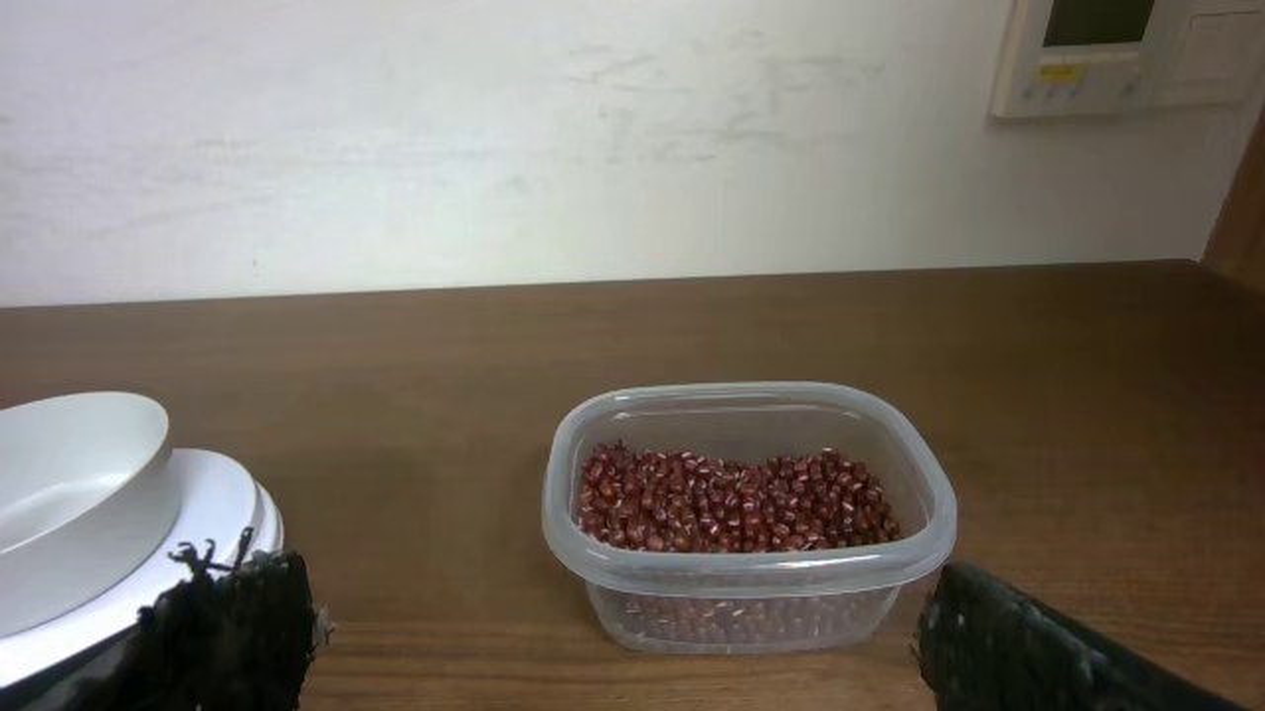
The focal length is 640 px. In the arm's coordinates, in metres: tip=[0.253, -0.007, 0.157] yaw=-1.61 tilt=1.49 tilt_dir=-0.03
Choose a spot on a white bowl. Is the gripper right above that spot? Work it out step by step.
White bowl: at (72, 431)
Spot straight below the gripper: below the picture
Gap right in the picture ~ -0.279 m
Gap up in the picture ~ 0.185 m
Picture right, in the arm's axes = (cos(yaw), sin(yaw)) = (cos(-1.61), sin(-1.61)) = (-0.039, -0.999)
Picture up, in the arm's axes = (-sin(yaw), cos(yaw)) = (0.999, -0.039)
Move = gap right * picture right + gap up * picture up = -0.279 * (-0.039, -0.999) + 0.185 * (0.999, -0.039) = (0.196, 0.272) m
New position = tip + move = (0.253, -0.007) + (0.196, 0.272) = (0.449, 0.265) m
Length of the move = sqrt(0.196**2 + 0.272**2) = 0.335 m
Lined up (within 0.02 m)? 0.335 >= 0.02, so no
